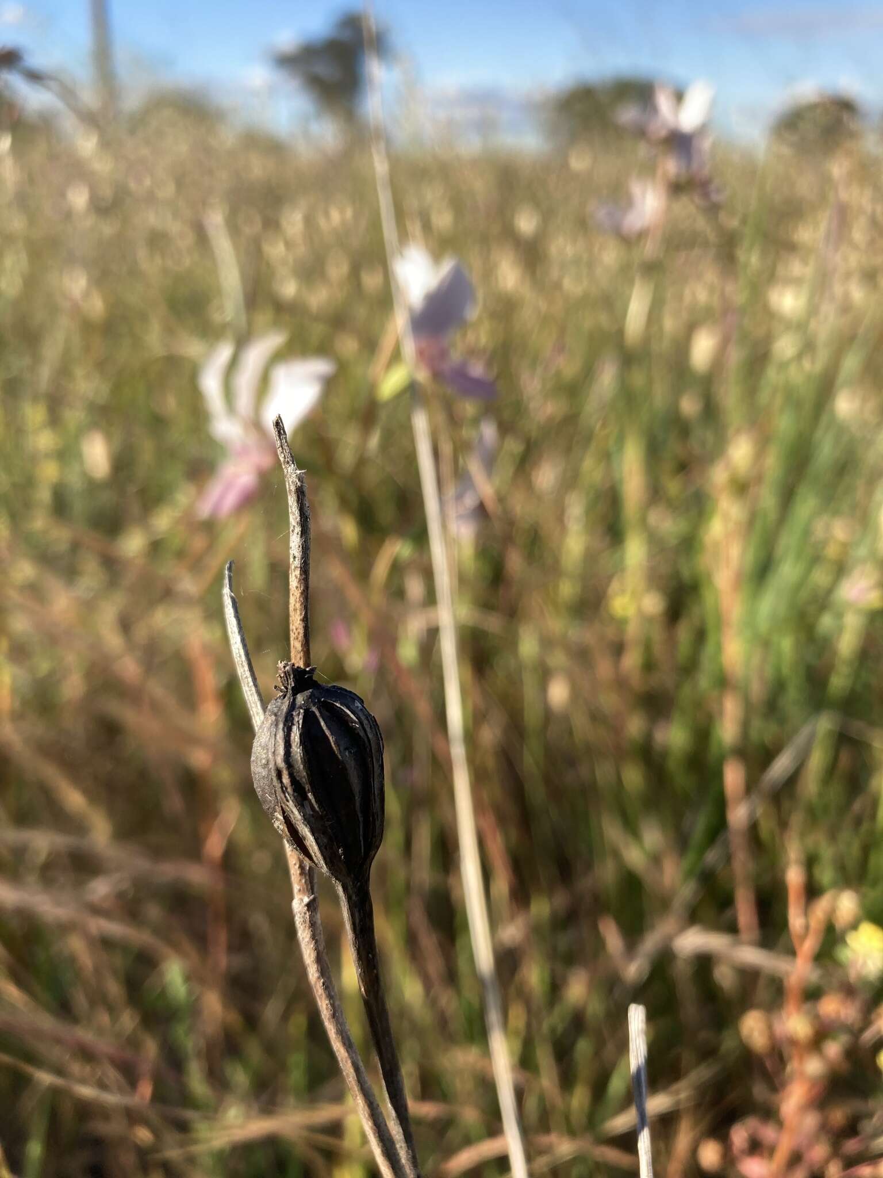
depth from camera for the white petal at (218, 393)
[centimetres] 22.6 cm.
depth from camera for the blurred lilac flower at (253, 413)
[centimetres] 22.6 cm.
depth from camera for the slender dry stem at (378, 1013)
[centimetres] 11.0 cm.
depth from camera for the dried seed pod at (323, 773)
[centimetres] 10.7 cm.
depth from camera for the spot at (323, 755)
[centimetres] 10.7 cm.
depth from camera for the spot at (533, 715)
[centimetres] 26.2 cm.
